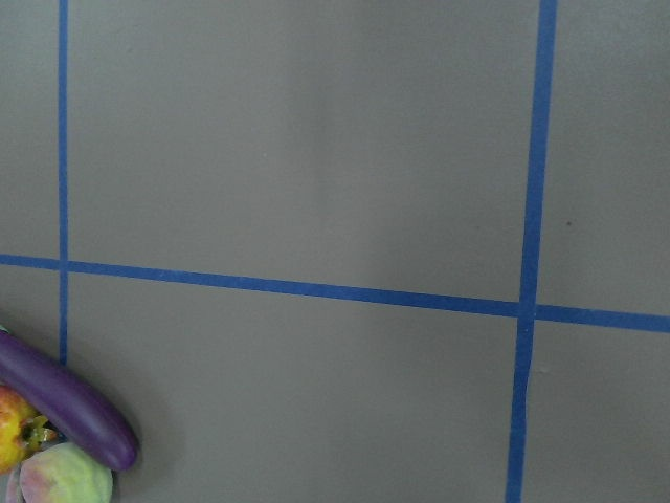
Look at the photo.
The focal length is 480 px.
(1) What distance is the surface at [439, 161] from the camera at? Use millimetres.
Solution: 327
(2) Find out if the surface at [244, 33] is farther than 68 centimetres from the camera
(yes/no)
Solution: No
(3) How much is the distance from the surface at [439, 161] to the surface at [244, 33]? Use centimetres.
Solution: 18.1
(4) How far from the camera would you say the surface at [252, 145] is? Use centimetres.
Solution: 37.2
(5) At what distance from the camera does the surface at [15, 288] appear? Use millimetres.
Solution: 464
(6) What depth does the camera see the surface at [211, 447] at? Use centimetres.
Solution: 39.8
